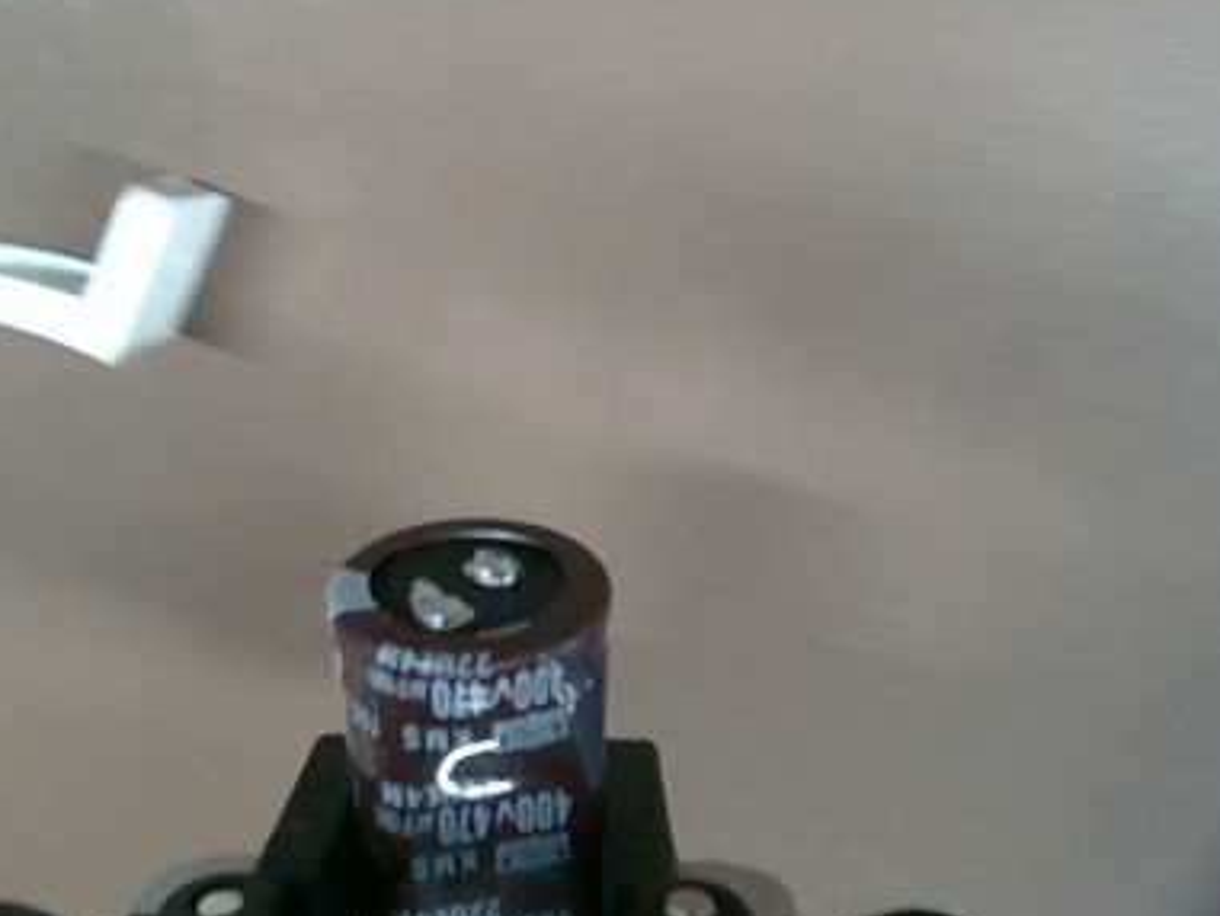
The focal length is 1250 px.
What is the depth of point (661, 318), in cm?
20.0
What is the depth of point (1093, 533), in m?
0.209
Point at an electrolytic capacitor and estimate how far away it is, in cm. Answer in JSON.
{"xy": [469, 626], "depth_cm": 12.8}
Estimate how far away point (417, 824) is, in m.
0.127
